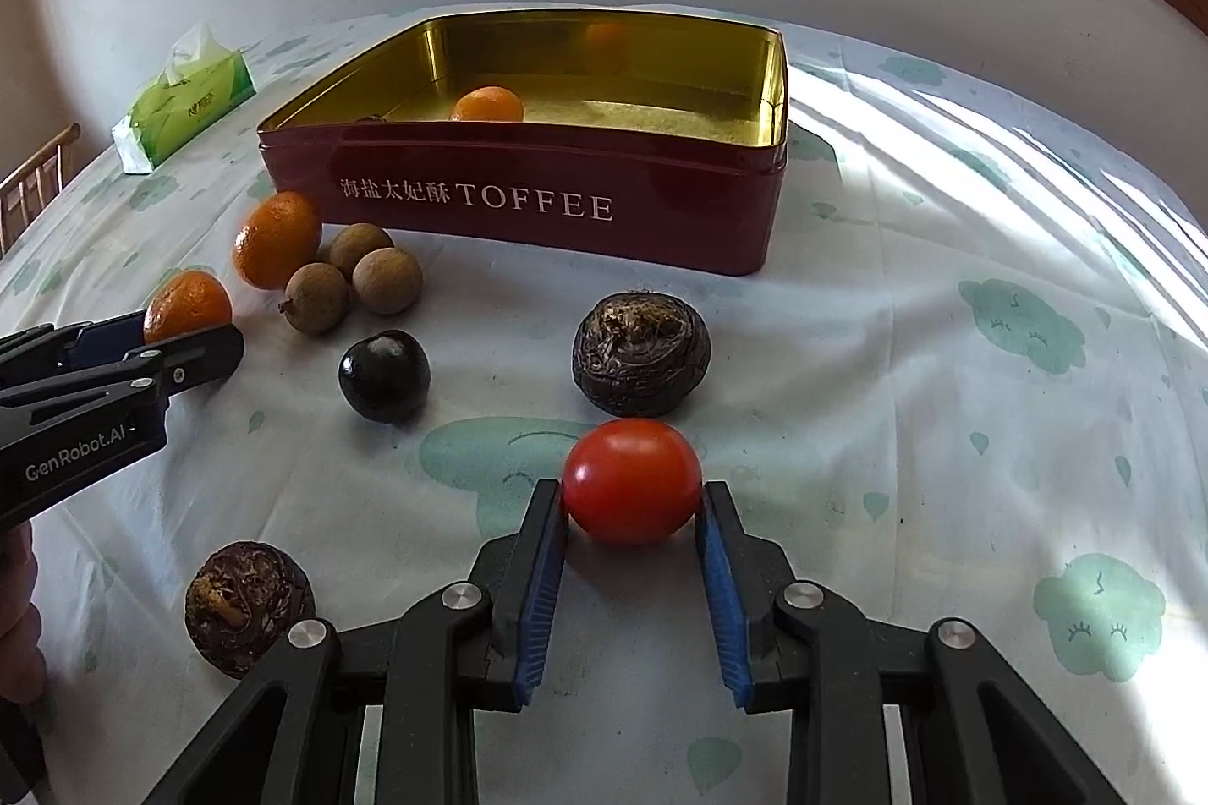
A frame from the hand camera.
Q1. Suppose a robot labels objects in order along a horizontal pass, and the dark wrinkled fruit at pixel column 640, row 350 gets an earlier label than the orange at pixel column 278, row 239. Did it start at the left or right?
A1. right

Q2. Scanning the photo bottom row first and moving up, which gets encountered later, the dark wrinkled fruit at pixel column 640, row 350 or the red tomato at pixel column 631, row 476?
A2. the dark wrinkled fruit

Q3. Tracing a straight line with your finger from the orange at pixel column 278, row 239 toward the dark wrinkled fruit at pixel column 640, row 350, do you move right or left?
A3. right

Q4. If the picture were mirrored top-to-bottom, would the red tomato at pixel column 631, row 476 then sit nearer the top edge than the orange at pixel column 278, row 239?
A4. yes

